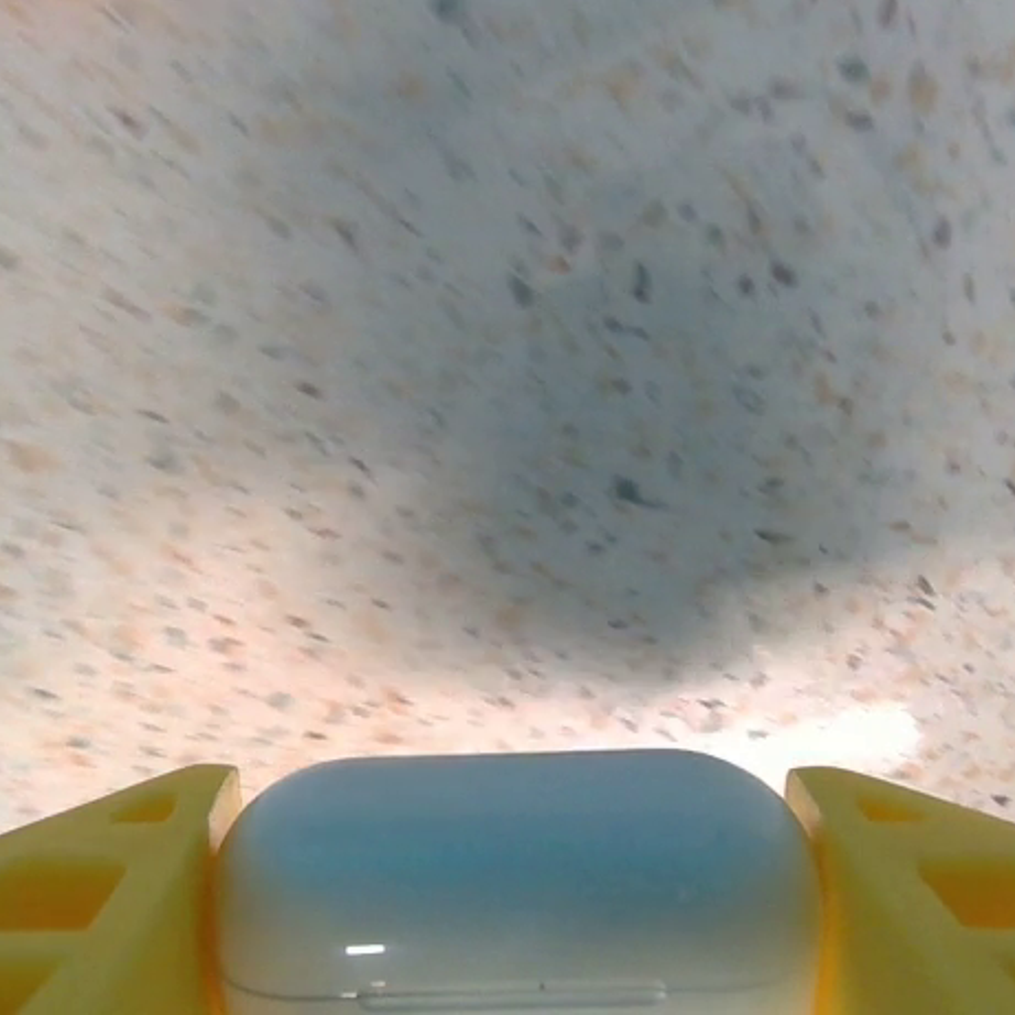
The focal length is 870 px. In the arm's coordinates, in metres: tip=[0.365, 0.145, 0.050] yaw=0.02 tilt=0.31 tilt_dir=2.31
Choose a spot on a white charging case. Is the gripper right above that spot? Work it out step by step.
White charging case: at (514, 870)
Where the gripper would land: (517, 815)
Offset right in the image ≈ 0.004 m
Offset up in the image ≈ 0.009 m, ignoring height (the point only appears below the landing spot because of the viewpoint)
Image right, in the arm's axes = (cos(yaw), sin(yaw)) = (cos(0.02), sin(0.02)) = (1.000, 0.020)
Image up, in the arm's axes = (-sin(yaw), cos(yaw)) = (-0.020, 1.000)
Move = offset right × image right + offset up × image up = 0.004 × (1.000, 0.020) + 0.009 × (-0.020, 1.000) = (0.004, 0.009) m
New position = tip + move = (0.365, 0.145) + (0.004, 0.009) = (0.369, 0.154) m
Distance to move = √(0.004² + 0.009²) = 0.010 m
Lined up (within 0.02 m)? 0.010 < 0.02, so yes
